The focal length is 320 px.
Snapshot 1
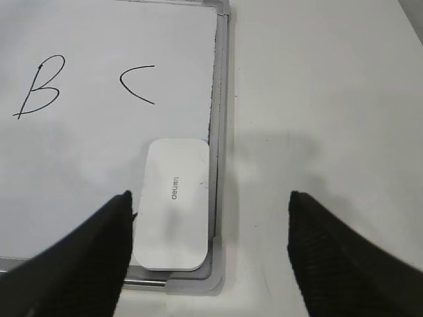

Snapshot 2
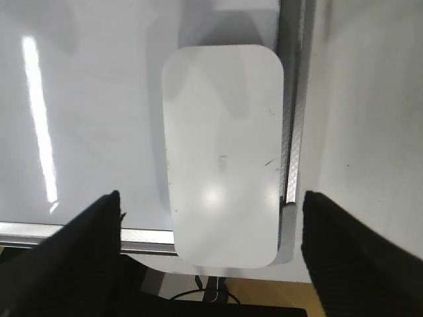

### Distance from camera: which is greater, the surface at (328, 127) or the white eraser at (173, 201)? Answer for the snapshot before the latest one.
surface at (328, 127)

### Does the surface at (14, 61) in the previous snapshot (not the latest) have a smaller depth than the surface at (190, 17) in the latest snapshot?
no

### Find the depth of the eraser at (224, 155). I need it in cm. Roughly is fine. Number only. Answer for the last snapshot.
17

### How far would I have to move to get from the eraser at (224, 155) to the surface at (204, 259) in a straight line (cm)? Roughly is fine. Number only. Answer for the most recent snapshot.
7

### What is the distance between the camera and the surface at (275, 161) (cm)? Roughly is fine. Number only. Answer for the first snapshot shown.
34

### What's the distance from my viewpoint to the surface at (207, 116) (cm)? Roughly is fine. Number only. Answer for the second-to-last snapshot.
36

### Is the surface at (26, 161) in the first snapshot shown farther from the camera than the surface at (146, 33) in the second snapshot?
yes

